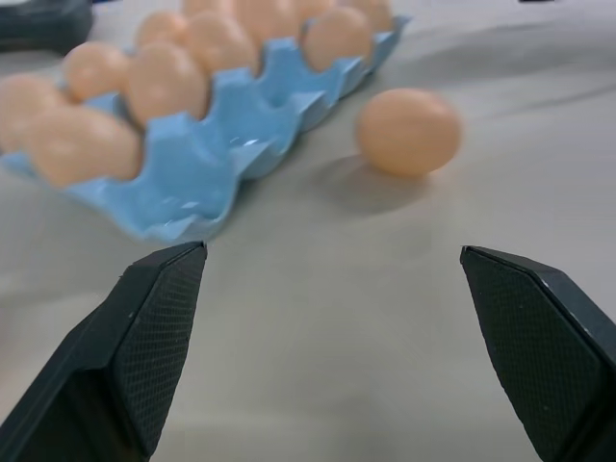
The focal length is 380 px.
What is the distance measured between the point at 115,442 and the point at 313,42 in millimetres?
239

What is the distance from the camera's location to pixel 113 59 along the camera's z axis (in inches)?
7.50

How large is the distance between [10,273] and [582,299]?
0.697ft

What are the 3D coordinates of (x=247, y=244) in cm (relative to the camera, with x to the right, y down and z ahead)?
(-2.7, 0.5, 16.8)

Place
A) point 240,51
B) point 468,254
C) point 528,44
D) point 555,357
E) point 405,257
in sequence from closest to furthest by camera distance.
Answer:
1. point 555,357
2. point 468,254
3. point 405,257
4. point 240,51
5. point 528,44

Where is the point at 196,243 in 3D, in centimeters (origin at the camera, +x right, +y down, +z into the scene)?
(-3.0, 0.3, 10.2)

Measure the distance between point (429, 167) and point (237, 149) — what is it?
0.09 metres

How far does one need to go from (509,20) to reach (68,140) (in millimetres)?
351

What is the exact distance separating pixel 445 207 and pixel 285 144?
0.08 meters

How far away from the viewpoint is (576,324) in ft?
0.21

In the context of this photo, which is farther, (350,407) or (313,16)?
(313,16)

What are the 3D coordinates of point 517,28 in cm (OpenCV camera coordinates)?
(17.3, -16.9, 31.0)

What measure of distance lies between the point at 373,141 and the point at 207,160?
3.05 inches

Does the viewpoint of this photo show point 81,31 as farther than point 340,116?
Yes

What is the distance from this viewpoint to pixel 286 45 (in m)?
0.22

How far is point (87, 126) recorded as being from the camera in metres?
0.16

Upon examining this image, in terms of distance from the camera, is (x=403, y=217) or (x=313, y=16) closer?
(x=403, y=217)

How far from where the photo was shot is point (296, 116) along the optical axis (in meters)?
0.19

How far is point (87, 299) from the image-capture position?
15.5 cm

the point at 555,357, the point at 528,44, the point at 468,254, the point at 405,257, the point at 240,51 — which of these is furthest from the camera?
the point at 528,44

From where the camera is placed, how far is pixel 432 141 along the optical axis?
17.1cm

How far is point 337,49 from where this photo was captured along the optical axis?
23.9 centimetres

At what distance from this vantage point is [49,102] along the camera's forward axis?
0.581ft
